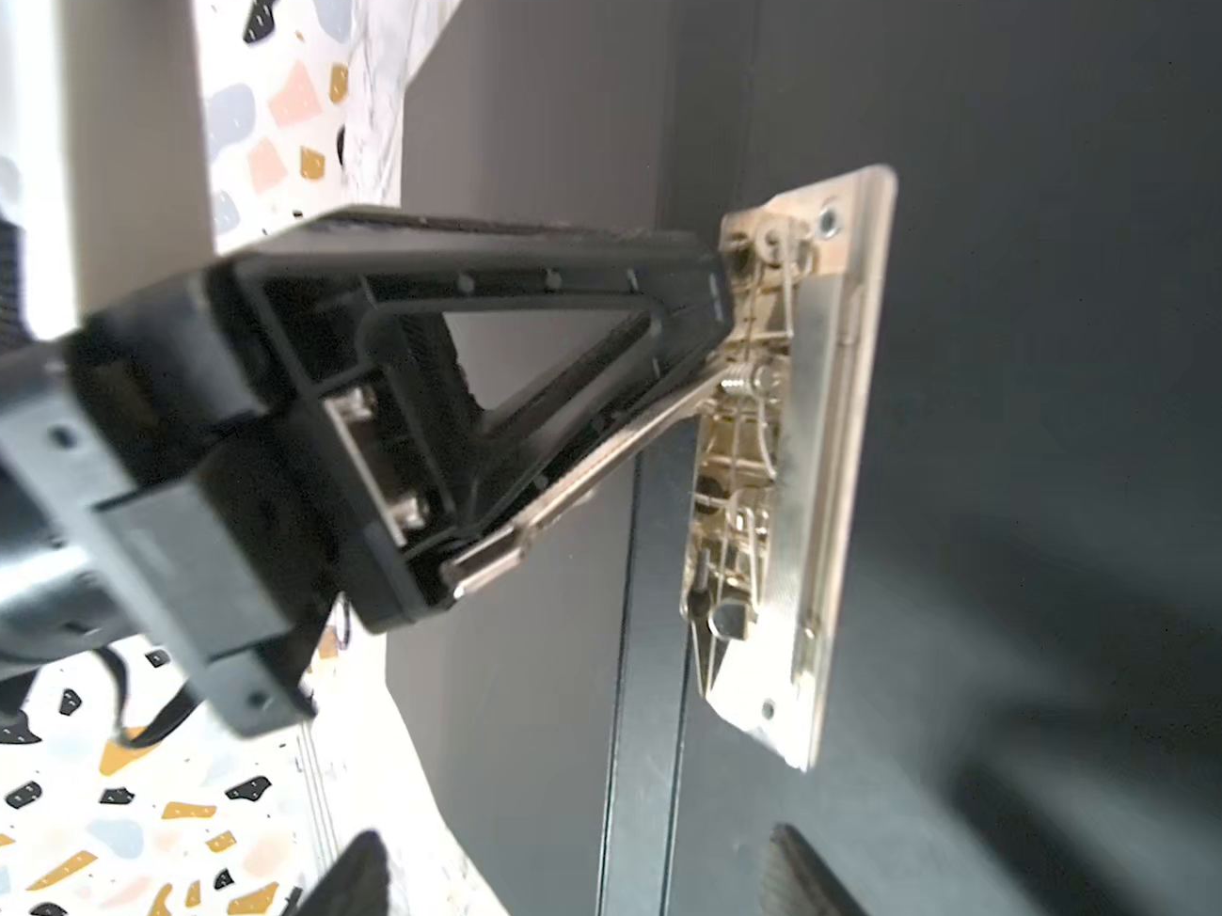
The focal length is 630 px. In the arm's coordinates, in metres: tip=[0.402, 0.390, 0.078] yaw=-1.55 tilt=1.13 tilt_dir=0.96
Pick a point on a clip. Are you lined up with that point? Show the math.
Clip: pixel (811, 432)
Where the gripper would land if lowered straight down: (796, 798)
Gap right in the picture ≈ 0.011 m
Gap up in the picture ≈ 0.064 m
Picture right, in the arm's axes = (cos(yaw), sin(yaw)) = (cos(-1.55), sin(-1.55)) = (0.021, -1.000)
Picture up, in the arm's axes = (-sin(yaw), cos(yaw)) = (1.000, 0.021)
Move = gap right * picture right + gap up * picture up = 0.011 * (0.021, -1.000) + 0.064 * (1.000, 0.021) = (0.064, -0.010) m
New position = tip + move = (0.402, 0.390) + (0.064, -0.010) = (0.466, 0.380) m
Distance to move = sqrt(0.064^2 + (-0.010)^2) = 0.065 m
Lined up (within 0.02 m)? 0.065 >= 0.02, so no
